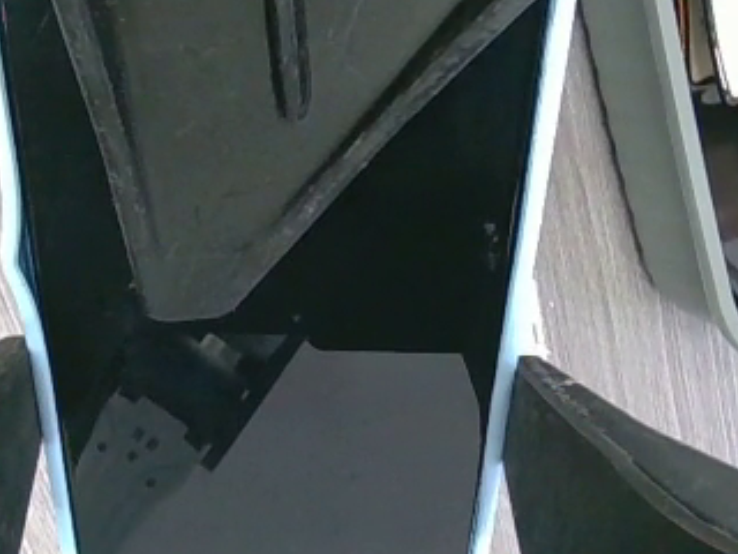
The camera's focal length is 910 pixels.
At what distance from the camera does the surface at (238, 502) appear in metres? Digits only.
0.148
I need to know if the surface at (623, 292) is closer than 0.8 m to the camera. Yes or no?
yes
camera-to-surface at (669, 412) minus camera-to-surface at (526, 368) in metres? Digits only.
0.354
